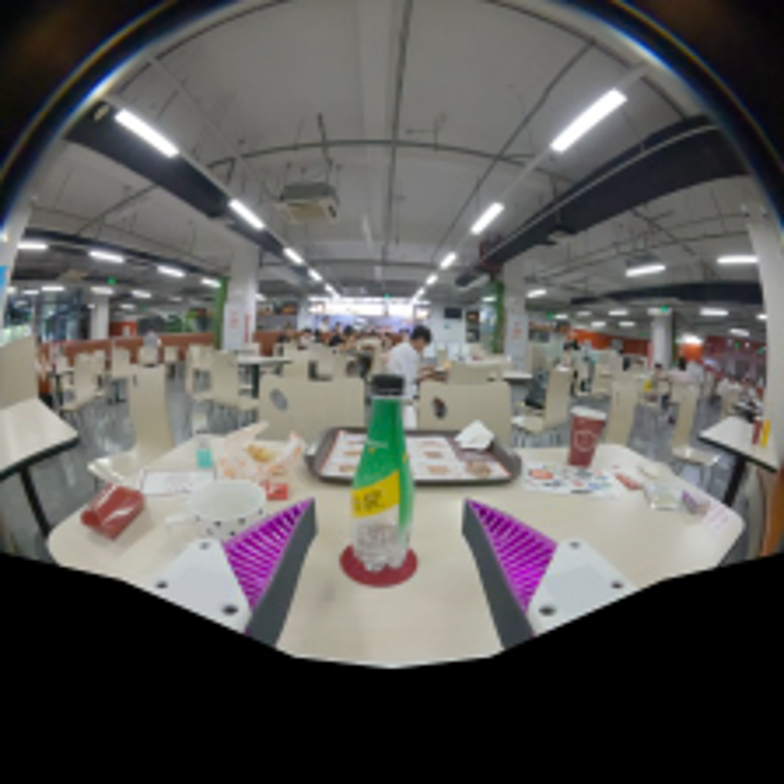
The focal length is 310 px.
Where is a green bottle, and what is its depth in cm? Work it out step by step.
Position in the image: (379, 498)
Edges: (358, 472), (411, 472)
Apparent size = 411 − 358 = 53 px
Real size ≈ 4.7 cm
Depth = focal length × real size / apparent size = 310 × 4.7 / 53 = 27.5 cm
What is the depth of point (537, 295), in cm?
700.4
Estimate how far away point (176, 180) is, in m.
2.242
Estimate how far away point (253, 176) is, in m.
3.425
